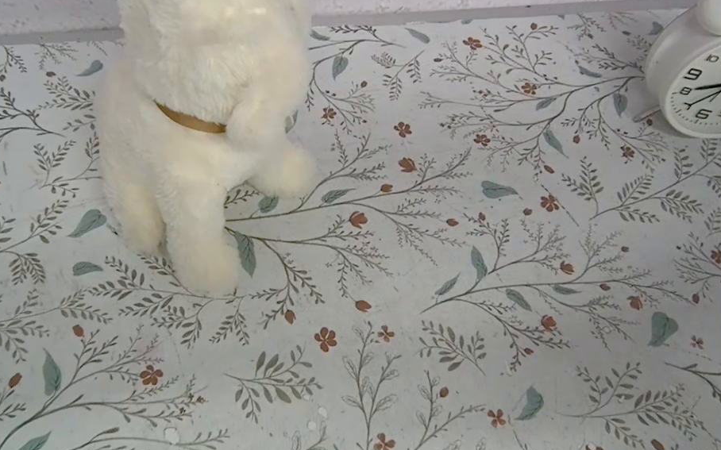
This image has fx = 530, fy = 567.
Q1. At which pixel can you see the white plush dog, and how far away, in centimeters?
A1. column 208, row 94, 28.1cm

